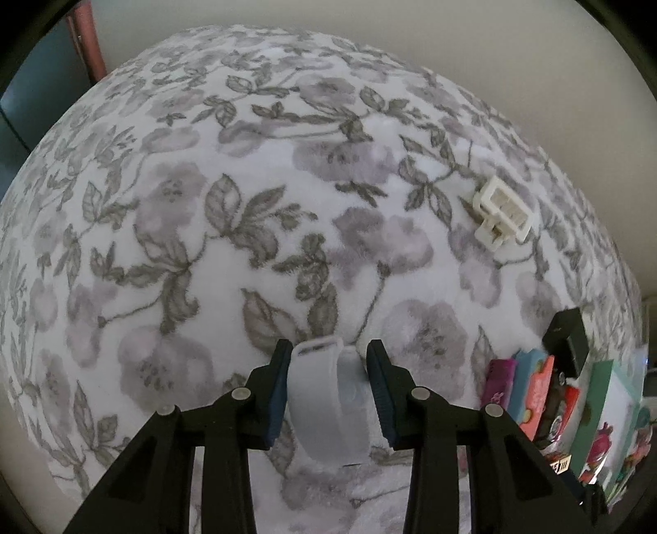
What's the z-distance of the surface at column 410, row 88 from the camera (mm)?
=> 226 mm.
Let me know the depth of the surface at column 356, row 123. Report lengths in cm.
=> 19.1 cm.
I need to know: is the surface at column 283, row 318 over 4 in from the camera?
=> Yes.
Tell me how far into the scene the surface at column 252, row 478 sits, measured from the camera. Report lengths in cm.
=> 10.8 cm.
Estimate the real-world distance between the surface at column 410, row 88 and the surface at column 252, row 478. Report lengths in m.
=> 0.393 m.
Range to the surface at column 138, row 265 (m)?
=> 0.135 m.
